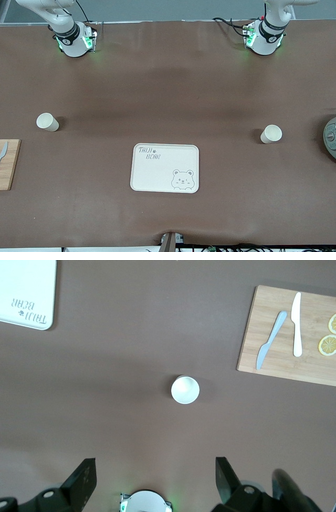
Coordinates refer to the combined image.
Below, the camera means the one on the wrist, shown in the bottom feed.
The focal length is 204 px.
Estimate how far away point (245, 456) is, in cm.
68.7
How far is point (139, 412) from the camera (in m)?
0.661
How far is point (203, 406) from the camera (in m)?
0.648
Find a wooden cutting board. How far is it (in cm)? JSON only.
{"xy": [288, 333], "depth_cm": 58.1}
